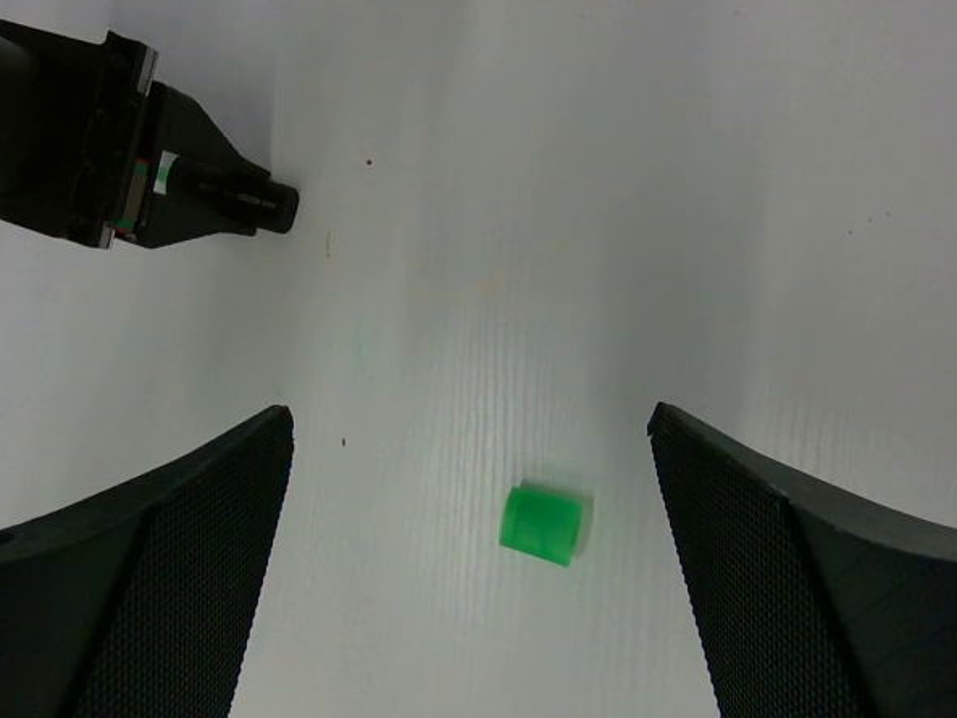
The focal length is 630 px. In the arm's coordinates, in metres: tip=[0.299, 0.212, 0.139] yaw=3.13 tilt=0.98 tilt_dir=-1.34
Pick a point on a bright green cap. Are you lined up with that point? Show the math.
Bright green cap: pixel (543, 525)
Spot straight below the gripper: (574, 402)
Offset right in the image ≈ -0.012 m
Offset up in the image ≈ -0.050 m
Image right, in the arm's axes = (cos(yaw), sin(yaw)) = (cos(3.13), sin(3.13)) = (-1.000, 0.012)
Image up, in the arm's axes = (-sin(yaw), cos(yaw)) = (-0.012, -1.000)
Move = offset right · image right + offset up · image up = -0.012 · (-1.000, 0.012) + (-0.050) · (-0.012, -1.000) = (0.013, 0.050) m
Goal = tip + move = (0.299, 0.212) + (0.013, 0.050) = (0.312, 0.262) m
Length of the move = √(0.013² + 0.050²) = 0.052 m
Lined up (within 0.02 m)? 0.052 ≥ 0.02, so no
